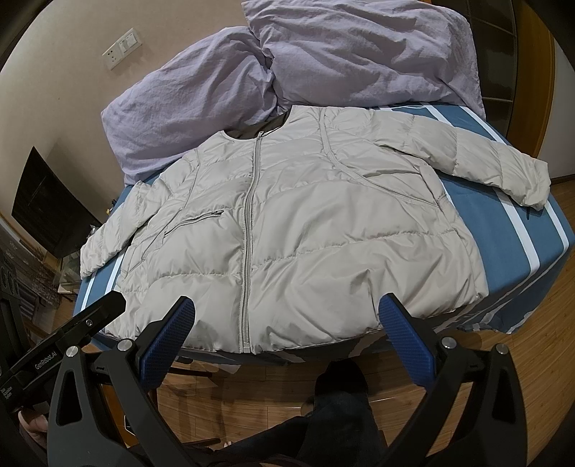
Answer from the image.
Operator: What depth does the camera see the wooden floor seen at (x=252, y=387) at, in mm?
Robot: 870
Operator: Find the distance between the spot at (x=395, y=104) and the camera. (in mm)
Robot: 469
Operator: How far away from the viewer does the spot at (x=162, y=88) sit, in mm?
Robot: 459
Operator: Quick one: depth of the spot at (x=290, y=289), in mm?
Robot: 223
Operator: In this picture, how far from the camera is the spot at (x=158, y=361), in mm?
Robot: 67
